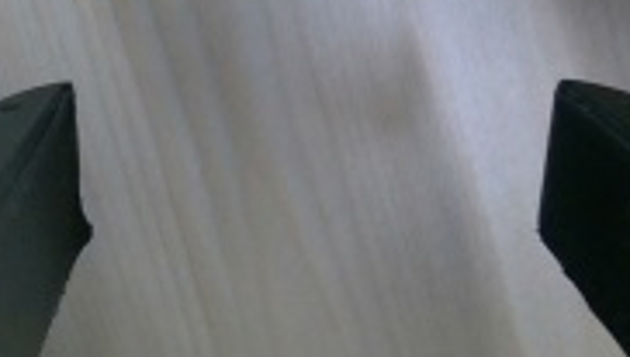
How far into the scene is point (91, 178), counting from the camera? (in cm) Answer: approximately 13.5 cm
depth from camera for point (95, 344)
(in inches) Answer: approximately 5.6 in
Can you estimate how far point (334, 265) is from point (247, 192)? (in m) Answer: approximately 0.022 m
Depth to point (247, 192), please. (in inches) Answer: approximately 5.5 in
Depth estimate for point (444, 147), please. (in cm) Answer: approximately 14.2 cm
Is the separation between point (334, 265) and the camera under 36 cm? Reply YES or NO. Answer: YES
